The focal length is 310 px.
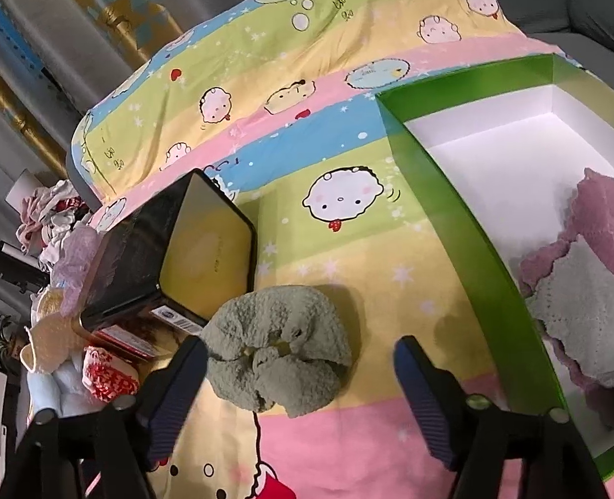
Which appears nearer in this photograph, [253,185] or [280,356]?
[280,356]

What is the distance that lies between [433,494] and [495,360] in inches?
3.19

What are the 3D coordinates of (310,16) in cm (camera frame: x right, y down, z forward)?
(0.7, -41.8, 43.1)

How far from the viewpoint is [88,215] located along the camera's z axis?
68.0 centimetres

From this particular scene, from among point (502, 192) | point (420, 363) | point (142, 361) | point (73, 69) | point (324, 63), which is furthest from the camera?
point (73, 69)

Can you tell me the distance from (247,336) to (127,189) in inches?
23.03

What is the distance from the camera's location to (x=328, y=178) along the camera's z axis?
0.30m

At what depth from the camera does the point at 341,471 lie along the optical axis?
0.461ft

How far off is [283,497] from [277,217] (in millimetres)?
241

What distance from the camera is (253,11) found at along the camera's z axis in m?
0.44

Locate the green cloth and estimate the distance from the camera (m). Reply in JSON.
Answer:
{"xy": [278, 359], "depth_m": 0.166}

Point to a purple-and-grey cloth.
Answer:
(611,294)

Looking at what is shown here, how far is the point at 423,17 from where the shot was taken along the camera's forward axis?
393mm

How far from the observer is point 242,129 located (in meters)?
0.46

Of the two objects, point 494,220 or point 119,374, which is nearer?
point 494,220

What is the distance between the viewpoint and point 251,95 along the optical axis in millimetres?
506

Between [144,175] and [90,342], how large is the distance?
18.57 inches

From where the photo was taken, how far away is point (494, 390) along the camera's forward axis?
0.430 ft

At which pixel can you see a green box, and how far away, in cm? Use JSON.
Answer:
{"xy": [472, 244], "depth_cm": 12.9}

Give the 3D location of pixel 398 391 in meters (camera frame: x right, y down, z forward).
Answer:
(0.054, 0.082, 0.158)
